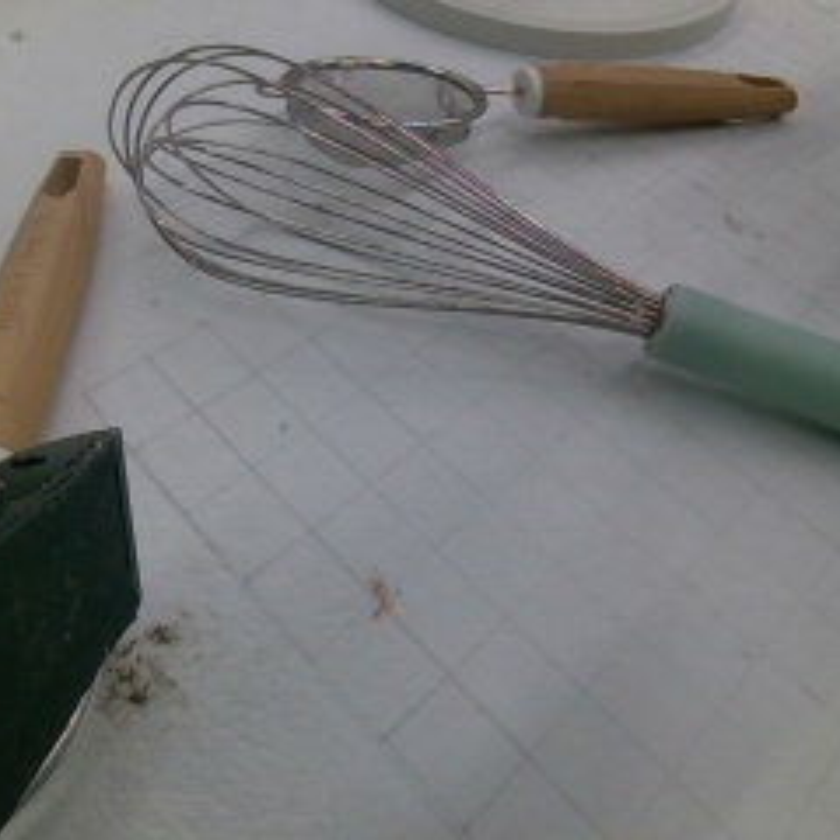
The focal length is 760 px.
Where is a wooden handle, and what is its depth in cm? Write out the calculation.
Position in the image: (628, 96)
Endpoints: (654, 125), (657, 69)
Span in the image = √((657 − 654)² + (125 − 69)²) = 56 px
Physical span ≈ 2.0 cm
Distance from the camera = focal length × physical span / span in the image = 760 × 2.0 / 56 = 27.1 cm
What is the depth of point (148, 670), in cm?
16.5
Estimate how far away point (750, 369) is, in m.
0.207
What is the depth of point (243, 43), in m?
0.309
